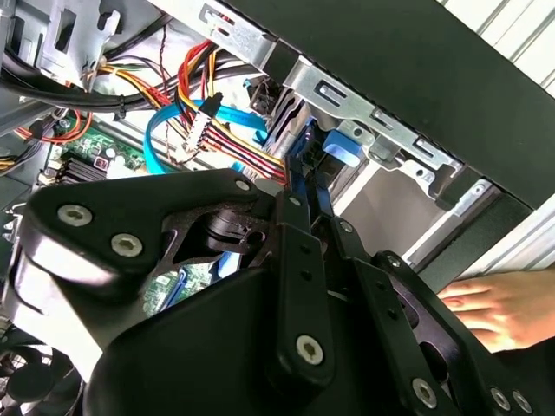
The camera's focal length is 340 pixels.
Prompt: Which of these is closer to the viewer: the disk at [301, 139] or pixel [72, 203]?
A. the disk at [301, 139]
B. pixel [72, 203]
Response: B.

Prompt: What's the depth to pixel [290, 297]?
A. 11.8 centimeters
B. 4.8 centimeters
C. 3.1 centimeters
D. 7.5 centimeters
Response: D.

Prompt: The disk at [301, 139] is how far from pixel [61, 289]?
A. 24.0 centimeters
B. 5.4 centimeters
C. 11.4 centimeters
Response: C.

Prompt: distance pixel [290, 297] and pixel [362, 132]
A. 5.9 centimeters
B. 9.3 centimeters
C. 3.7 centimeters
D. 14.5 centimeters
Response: B.

